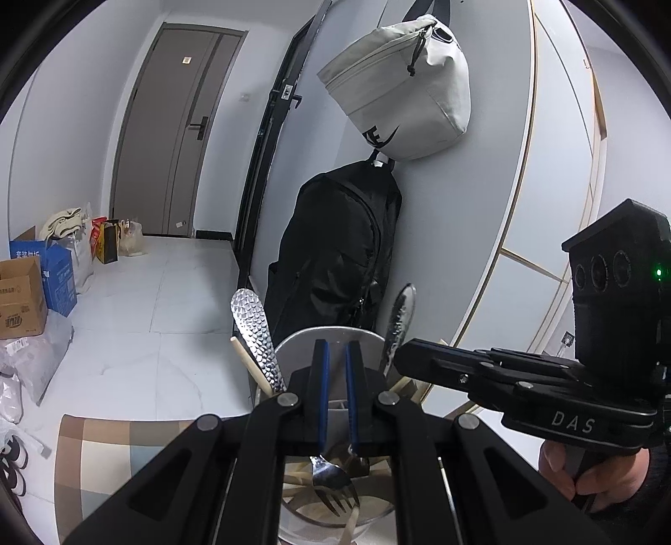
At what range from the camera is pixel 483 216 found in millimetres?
320

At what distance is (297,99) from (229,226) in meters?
1.71

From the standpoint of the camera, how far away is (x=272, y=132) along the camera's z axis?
0.74 meters

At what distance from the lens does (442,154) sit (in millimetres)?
369

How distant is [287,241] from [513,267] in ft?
1.44

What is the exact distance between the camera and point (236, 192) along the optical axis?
209.0 centimetres

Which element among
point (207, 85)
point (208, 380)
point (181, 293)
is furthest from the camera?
point (207, 85)

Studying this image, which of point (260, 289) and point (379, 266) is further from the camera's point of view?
point (260, 289)

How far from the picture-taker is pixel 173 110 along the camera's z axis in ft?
4.83

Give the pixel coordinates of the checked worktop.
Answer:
(126, 453)

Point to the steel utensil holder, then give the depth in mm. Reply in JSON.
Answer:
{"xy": [302, 340], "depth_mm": 165}

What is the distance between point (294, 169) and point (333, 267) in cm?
74.7

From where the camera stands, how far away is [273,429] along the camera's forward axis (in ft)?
0.21

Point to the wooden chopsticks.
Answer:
(252, 369)

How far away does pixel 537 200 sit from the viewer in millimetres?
339

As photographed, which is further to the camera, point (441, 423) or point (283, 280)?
point (283, 280)

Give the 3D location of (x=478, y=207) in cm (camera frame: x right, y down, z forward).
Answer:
(21.0, -11.5, 32.5)

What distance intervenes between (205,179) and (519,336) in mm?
2380

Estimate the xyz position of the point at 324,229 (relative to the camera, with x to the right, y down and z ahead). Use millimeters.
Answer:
(-18, -92, 414)

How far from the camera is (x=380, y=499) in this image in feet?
0.44
